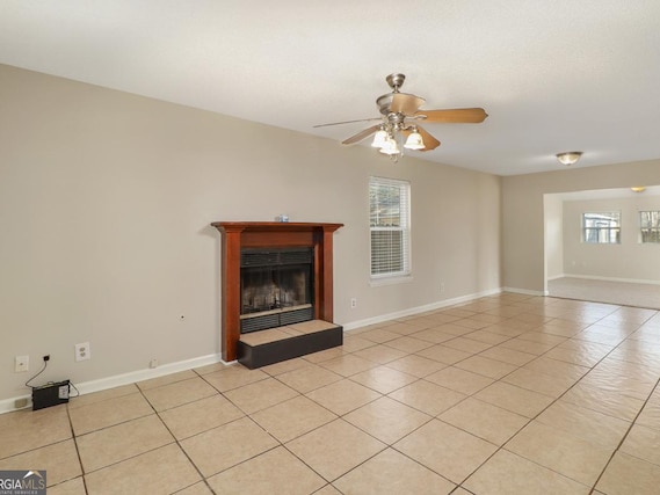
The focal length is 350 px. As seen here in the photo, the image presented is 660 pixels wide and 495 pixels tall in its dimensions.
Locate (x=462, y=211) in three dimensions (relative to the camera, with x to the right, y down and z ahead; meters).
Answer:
(2.43, -0.66, 6.34)

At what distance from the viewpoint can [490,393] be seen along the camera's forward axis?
272cm

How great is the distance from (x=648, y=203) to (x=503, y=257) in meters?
4.29

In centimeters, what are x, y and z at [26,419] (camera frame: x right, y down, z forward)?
(-209, 118, 250)

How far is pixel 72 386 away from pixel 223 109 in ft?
8.81

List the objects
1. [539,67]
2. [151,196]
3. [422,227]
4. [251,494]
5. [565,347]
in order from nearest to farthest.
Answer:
1. [251,494]
2. [539,67]
3. [151,196]
4. [565,347]
5. [422,227]

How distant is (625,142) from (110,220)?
6.01 m

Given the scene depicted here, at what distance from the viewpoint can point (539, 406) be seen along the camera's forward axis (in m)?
2.49

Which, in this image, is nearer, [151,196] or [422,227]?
[151,196]

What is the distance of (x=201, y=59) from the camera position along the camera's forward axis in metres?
2.47

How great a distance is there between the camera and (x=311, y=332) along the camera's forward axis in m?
3.79

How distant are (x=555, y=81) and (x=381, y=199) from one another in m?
2.71

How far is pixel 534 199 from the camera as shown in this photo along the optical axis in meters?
6.89

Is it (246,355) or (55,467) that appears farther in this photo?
(246,355)

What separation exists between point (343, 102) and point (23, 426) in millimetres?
3392

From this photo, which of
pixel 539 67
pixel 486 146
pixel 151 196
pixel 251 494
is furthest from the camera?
pixel 486 146

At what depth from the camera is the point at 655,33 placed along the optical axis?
2030 mm

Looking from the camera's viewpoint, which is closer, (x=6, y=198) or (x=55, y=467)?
(x=55, y=467)

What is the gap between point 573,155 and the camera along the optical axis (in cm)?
504

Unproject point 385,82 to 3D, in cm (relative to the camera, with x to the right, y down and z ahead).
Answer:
(45, -131, 278)

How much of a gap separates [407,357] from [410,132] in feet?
7.23

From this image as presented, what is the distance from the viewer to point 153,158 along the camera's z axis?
10.4 ft

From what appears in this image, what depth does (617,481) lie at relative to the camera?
172cm
